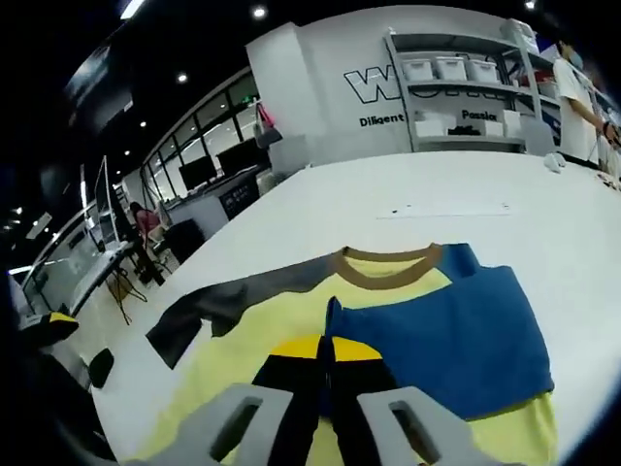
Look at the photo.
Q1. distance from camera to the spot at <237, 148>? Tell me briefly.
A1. Roughly 295.6 cm from the viewpoint.

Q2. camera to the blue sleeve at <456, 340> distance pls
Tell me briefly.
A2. 12.8 cm, roughly.

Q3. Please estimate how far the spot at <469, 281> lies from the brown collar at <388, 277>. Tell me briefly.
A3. Estimated: 9.1 cm.

